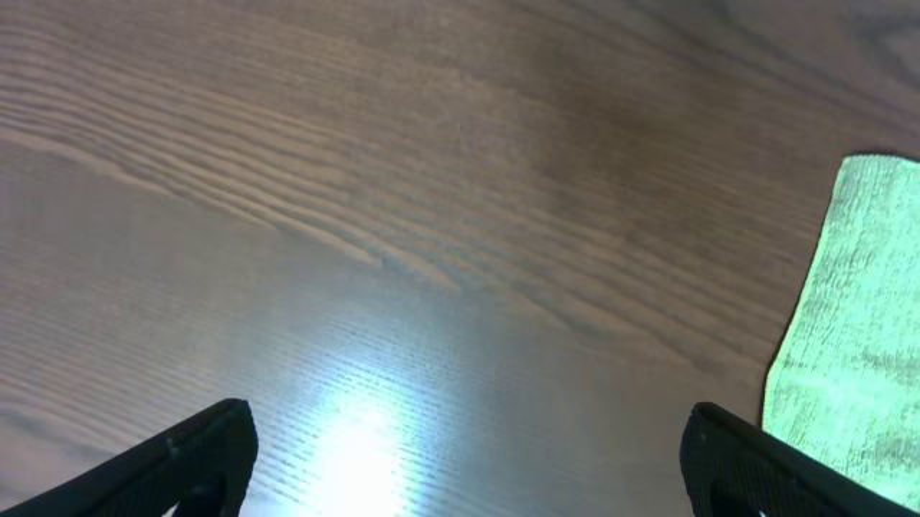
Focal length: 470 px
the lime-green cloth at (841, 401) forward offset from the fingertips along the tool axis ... 16.2 cm
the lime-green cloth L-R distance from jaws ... Right: 25.1 cm
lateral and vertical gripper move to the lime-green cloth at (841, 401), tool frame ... Right: 25.1 cm, then down: 14.6 cm
